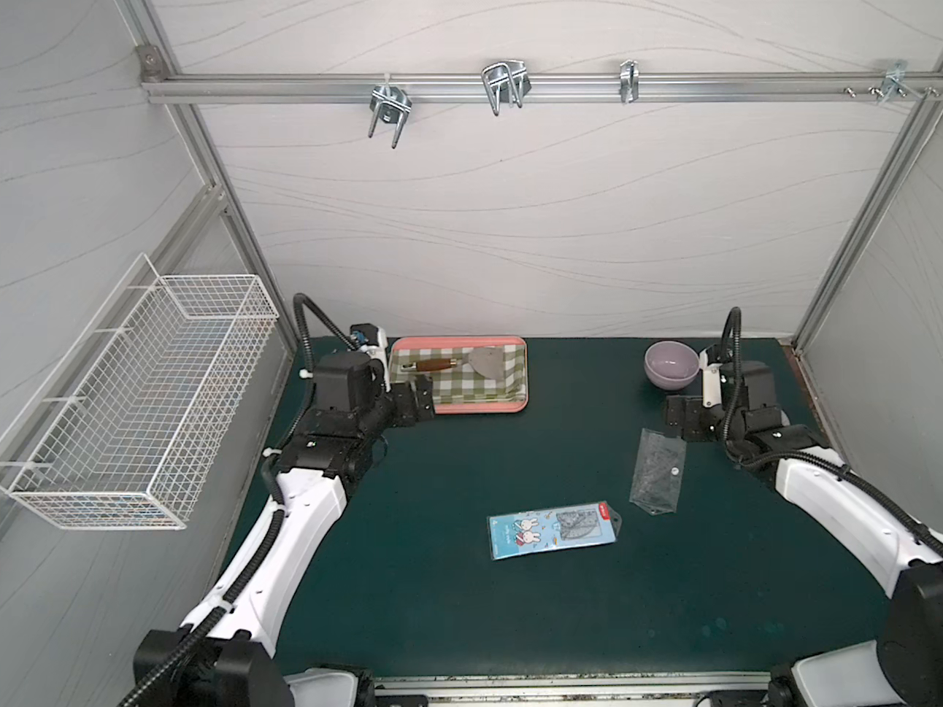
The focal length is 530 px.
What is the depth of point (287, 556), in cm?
47.4
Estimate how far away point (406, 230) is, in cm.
104.9
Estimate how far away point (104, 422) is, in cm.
66.9
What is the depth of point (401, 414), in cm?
73.4
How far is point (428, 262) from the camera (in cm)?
109.1
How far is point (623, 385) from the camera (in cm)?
119.1
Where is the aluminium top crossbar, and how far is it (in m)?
(155, 87), 0.781 m
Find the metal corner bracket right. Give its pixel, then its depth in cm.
(895, 74), 77.8 cm
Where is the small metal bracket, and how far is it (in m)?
(629, 88), 0.794 m
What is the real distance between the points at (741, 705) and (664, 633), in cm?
13.6
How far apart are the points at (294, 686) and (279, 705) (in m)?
0.091
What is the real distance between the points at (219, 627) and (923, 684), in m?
0.574
